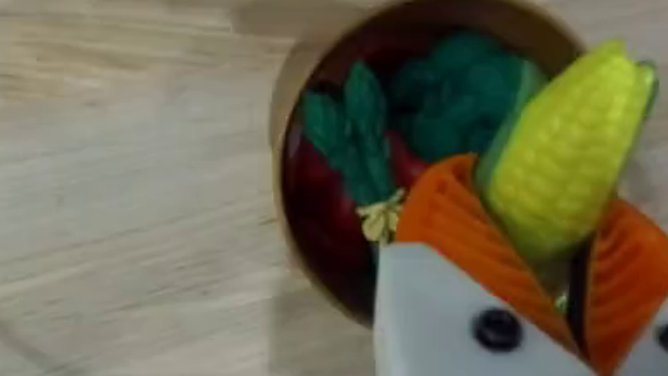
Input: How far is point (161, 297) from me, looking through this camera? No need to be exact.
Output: 32 centimetres
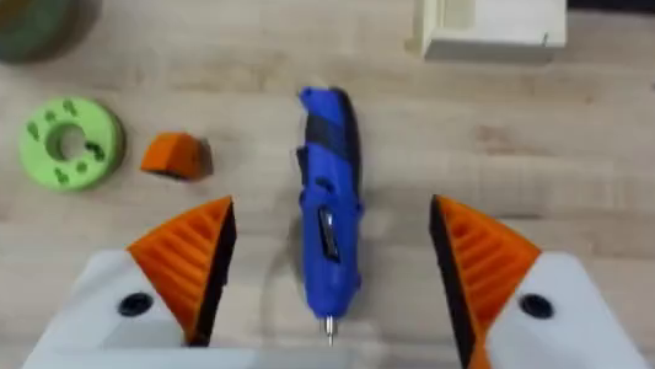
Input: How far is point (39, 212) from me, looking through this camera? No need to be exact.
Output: 42 centimetres
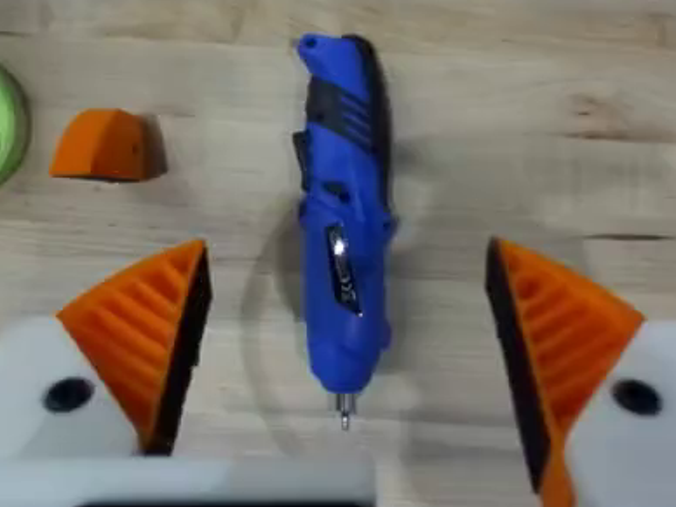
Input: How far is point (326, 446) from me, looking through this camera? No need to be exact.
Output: 40 centimetres
